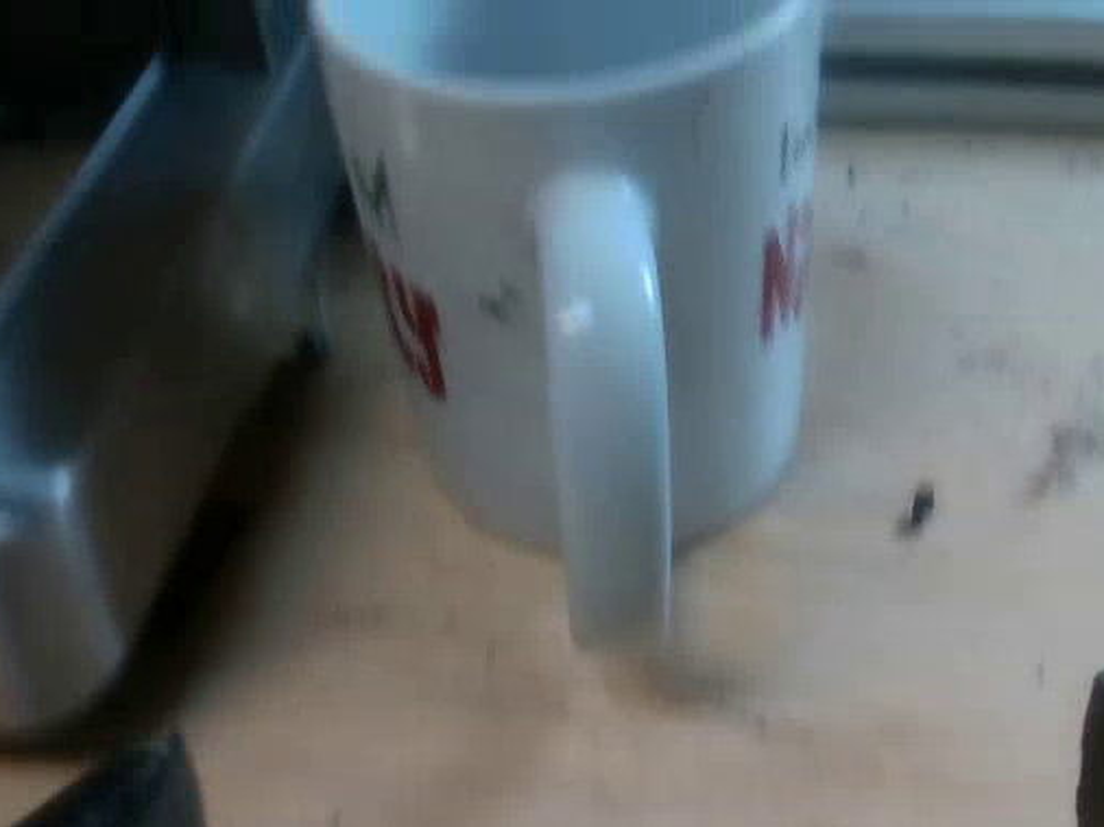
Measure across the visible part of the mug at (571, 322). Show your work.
True size: about 7.3 cm
Endpoints: (391, 322), (801, 322)
Apparent size = 801 - 391 = 410 px
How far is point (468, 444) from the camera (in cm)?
23.9
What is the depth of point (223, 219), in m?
0.250
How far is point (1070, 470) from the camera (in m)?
0.268
